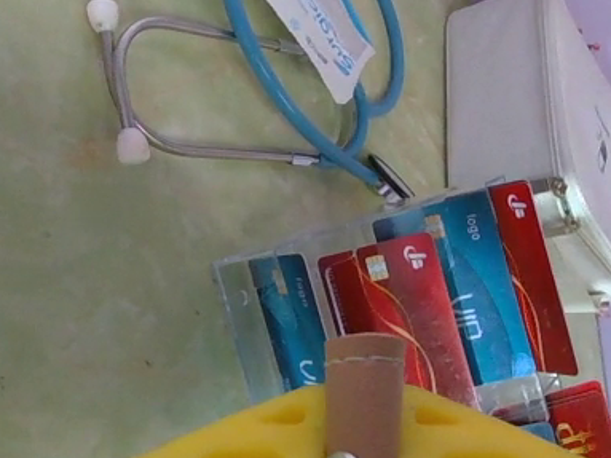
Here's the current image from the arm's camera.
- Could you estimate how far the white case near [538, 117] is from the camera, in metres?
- 0.450 metres.
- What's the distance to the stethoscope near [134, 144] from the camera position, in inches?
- 9.1 inches.
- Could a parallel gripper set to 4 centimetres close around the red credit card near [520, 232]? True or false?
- True.
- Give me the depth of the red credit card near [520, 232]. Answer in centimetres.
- 27.4 centimetres.
